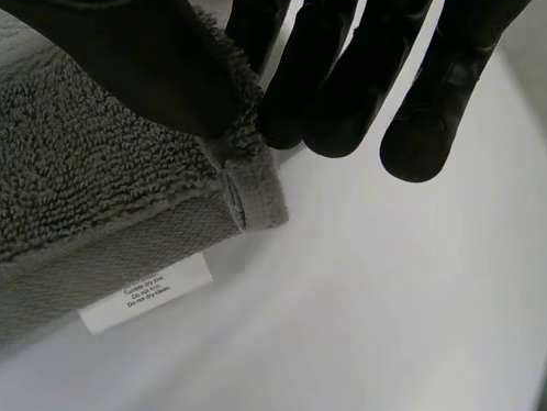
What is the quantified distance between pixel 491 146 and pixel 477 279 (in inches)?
7.16

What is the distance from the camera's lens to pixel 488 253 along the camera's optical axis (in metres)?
0.398

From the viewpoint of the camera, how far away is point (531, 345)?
0.400m

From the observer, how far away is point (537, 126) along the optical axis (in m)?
0.573

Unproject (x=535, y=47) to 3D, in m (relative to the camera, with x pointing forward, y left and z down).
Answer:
(0.533, -0.333, -0.200)

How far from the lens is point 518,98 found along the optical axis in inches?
22.20

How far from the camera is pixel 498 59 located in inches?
21.98

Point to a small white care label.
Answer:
(145, 295)

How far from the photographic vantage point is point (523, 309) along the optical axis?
40.8 cm

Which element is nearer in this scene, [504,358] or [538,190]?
[504,358]

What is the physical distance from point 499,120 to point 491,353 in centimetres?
28.8

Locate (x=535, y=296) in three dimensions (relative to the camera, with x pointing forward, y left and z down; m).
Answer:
(0.433, -0.262, 0.090)

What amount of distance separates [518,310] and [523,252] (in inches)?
2.80

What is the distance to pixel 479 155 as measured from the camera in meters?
0.456

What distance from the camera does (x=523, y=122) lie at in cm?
55.0

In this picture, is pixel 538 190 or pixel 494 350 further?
pixel 538 190

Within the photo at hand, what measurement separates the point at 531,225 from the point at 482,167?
0.093 meters
